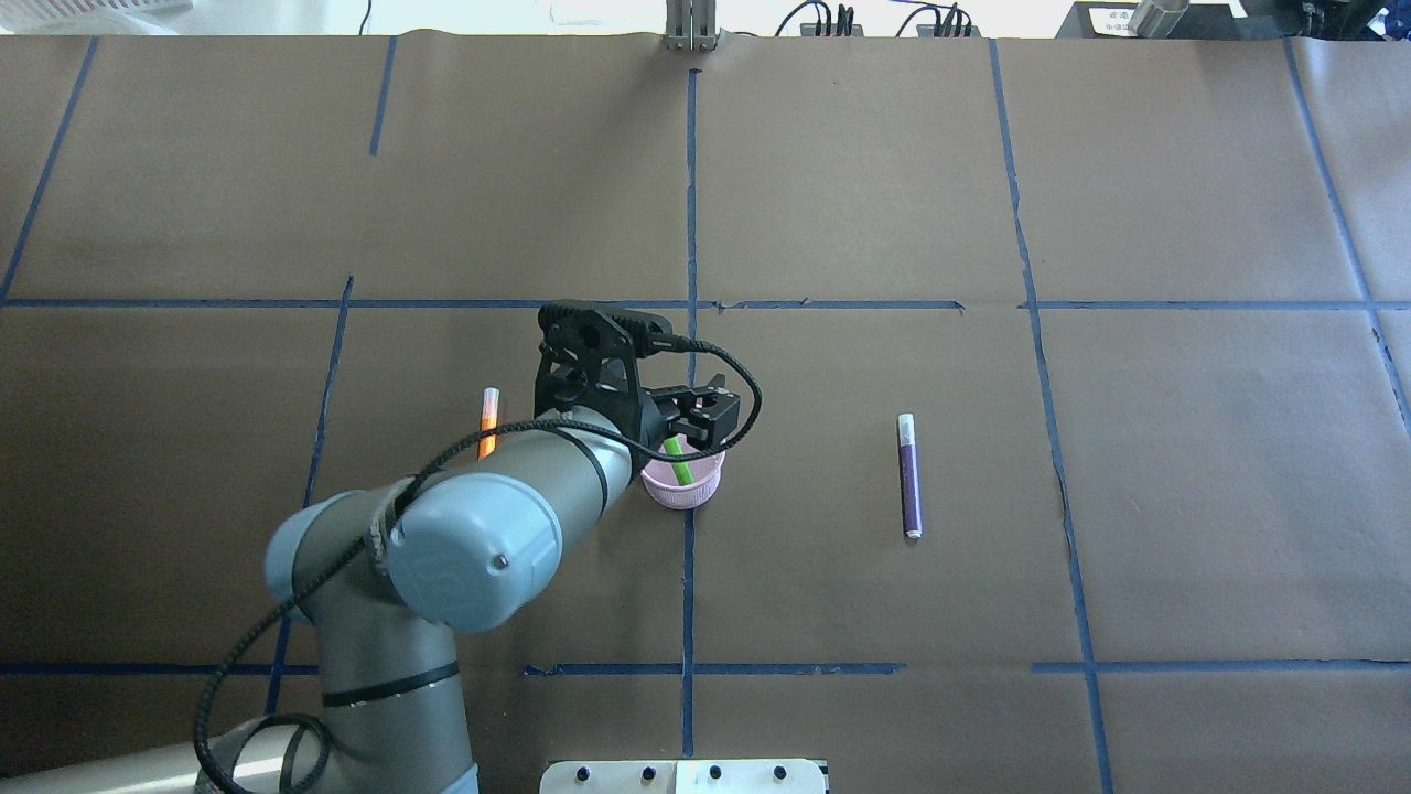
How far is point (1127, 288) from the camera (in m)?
0.907
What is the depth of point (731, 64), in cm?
102.3
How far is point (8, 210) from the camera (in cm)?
93.3
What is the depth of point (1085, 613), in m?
0.778
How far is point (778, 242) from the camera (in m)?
0.929
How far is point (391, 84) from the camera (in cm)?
99.9
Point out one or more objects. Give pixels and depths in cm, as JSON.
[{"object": "aluminium frame post", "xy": [690, 24], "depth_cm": 99.2}, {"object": "steel cup", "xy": [1151, 19], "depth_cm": 107.0}, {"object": "purple highlighter pen", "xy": [906, 428], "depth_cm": 84.2}, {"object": "white pillar with base", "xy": [560, 775], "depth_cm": 71.0}]
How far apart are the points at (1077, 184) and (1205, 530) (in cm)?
43.8
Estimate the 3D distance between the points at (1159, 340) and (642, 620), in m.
0.662
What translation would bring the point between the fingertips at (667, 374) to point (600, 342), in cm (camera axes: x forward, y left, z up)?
-18.1, 3.3, 1.5
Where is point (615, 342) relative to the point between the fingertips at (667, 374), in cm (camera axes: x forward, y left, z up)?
-18.6, 2.2, 1.5
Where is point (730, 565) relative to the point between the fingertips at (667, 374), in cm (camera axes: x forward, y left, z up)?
12.1, -5.8, -19.2
